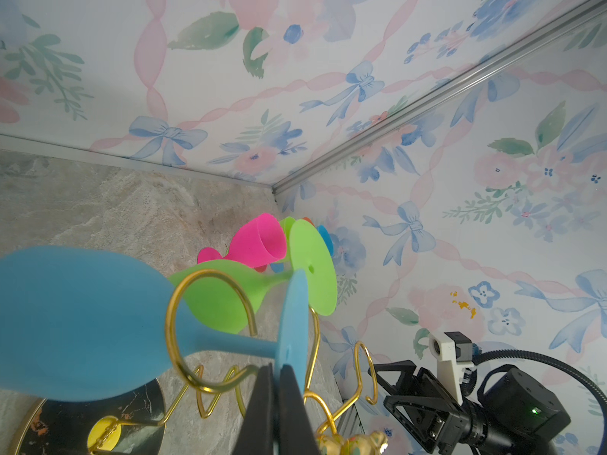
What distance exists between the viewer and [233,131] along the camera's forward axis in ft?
1.713

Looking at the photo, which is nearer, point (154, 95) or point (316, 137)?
point (154, 95)

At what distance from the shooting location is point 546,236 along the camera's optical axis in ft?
2.186

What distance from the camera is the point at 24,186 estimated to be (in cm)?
28.4

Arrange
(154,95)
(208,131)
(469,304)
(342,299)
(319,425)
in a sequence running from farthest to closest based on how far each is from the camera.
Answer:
(342,299) > (469,304) > (319,425) > (208,131) > (154,95)

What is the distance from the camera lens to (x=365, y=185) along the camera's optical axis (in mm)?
835

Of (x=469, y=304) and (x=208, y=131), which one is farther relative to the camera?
(x=469, y=304)

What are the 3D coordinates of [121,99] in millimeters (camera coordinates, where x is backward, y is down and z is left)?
(-336, -168, 257)

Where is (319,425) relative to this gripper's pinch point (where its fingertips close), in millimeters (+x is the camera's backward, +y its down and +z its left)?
(-567, 426, -49)

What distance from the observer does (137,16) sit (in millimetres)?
258

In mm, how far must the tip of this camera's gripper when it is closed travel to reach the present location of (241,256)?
363

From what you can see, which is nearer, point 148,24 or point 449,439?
point 148,24

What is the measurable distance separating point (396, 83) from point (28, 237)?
0.720 m

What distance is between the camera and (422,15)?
454 millimetres

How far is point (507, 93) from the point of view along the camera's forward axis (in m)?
0.694

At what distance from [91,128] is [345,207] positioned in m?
0.685

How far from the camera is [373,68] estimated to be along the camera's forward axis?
532 millimetres

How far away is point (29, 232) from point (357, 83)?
0.600 m

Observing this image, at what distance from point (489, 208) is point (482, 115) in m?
0.223

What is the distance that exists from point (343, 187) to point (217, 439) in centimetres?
69.8

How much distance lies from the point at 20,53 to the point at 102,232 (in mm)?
209

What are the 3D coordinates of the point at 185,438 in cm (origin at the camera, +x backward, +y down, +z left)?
(-35.8, 29.6, 17.8)

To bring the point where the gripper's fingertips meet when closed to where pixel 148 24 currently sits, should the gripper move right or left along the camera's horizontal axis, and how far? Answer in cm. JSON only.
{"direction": "left", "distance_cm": 16.0}

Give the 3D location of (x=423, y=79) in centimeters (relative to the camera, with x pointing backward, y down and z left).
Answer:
(-66.0, -33.1, -28.4)

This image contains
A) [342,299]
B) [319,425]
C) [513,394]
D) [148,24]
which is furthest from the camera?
[342,299]

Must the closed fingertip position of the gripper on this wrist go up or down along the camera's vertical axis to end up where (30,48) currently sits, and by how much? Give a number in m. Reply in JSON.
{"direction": "up", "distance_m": 0.225}

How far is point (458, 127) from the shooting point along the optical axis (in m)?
0.735
